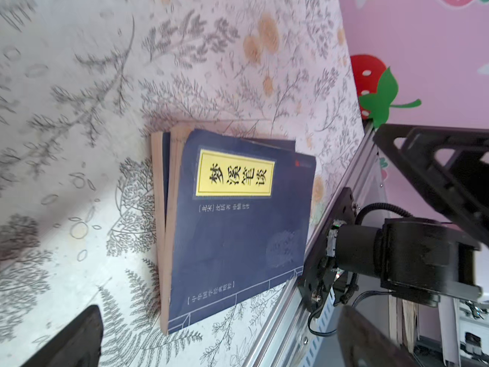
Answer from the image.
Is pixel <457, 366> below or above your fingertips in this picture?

below

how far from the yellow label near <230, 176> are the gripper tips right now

roughly 11.4 cm

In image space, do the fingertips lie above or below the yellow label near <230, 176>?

below

